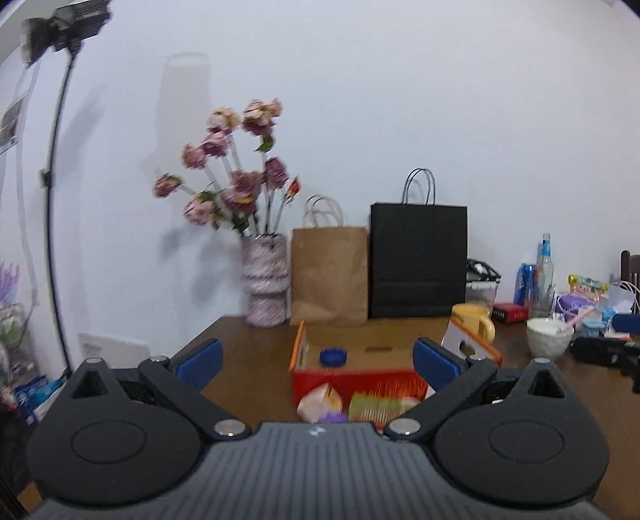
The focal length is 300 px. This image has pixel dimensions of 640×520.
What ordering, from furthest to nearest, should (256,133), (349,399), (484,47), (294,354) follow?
(484,47)
(256,133)
(294,354)
(349,399)

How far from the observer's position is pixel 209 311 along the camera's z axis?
0.906 meters

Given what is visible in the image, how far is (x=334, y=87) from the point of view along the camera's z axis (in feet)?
2.557

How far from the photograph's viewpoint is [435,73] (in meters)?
0.745

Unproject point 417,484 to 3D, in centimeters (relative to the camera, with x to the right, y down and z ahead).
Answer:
(1.8, 3.9, 4.1)

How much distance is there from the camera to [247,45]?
774mm

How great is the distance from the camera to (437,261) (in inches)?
28.21

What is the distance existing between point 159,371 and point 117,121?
1189 millimetres

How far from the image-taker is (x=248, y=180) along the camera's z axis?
0.630 m

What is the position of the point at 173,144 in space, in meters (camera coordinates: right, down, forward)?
(-0.476, -0.402, 0.839)

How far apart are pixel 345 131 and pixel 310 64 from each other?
0.843 feet

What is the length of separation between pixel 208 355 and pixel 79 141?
4.348 ft

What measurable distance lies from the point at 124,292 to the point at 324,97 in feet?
3.120

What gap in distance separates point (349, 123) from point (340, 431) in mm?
866

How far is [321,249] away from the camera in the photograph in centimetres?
79.6

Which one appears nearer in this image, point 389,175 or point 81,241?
point 389,175

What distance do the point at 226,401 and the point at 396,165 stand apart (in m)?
0.727

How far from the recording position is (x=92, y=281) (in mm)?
932

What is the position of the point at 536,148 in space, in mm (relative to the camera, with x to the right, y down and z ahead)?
(728, -395, 745)

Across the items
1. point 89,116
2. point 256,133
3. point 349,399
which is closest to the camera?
point 349,399

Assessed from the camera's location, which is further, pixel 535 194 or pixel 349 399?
pixel 535 194

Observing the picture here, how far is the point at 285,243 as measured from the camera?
777mm

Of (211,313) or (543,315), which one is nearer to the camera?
(543,315)
